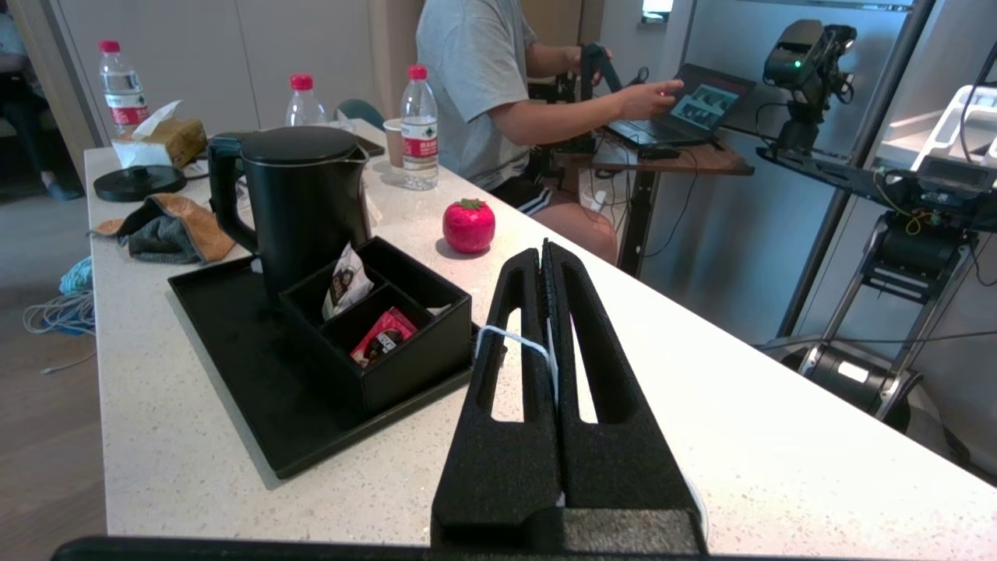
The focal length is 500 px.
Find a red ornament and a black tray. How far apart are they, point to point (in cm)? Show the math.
Red ornament: pixel (469, 226), depth ≈ 69.4 cm
Black tray: pixel (234, 343), depth ≈ 53.5 cm
Gap in the image plane ≈ 28.0 cm
Depth gap = 69.4 - 53.5 = 15.9 cm
Distance = √(gap in the image plane² + depth gap²) = √(28.0² + 15.9²) = 32.2 cm
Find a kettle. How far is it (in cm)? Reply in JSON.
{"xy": [301, 202], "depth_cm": 51.3}
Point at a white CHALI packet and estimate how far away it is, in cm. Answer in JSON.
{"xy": [347, 284], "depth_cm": 50.3}
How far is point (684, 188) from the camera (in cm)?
175.6
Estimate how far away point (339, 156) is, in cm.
51.2
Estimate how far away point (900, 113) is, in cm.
131.6
